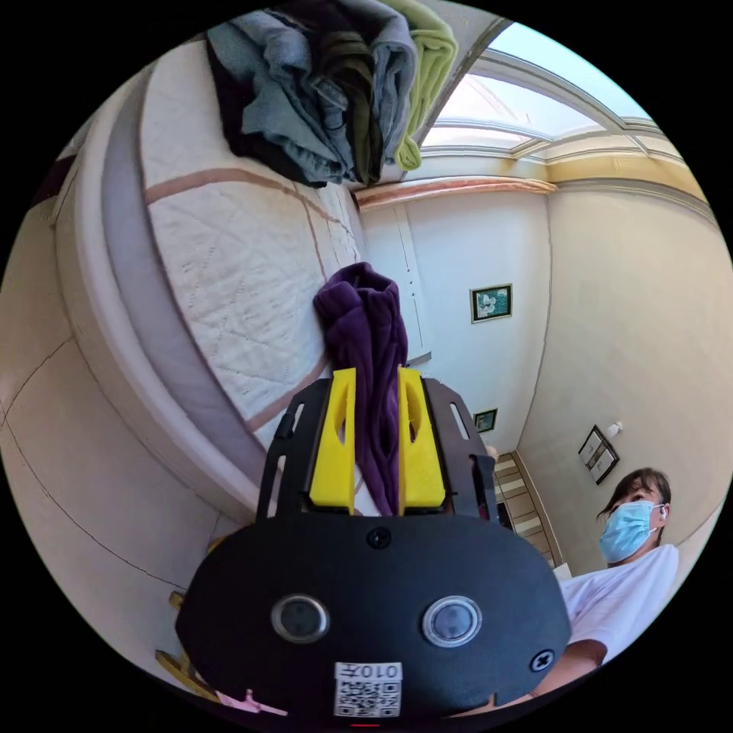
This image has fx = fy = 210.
Prompt: How much more distant from the viewpoint is the spot at pixel (541, 447) than the spot at pixel (440, 327), in centimeters?
Response: 39 centimetres.

Prompt: What is the true 3D distance from the spot at pixel (440, 327) to the spot at pixel (457, 350), in centimeters?
Response: 39 centimetres.

Prompt: Work out how far the spot at pixel (426, 221) is from the camera's viewpoint. Measure in centimeters.
Response: 176 centimetres.

Prompt: What's the as-the-crow-flies distance from the spot at pixel (540, 306) to the spot at pixel (297, 215), in centimeters?
Response: 310 centimetres.

Prompt: What distance separates the spot at pixel (540, 306) from the camera, in centimeters?
Response: 215 centimetres.

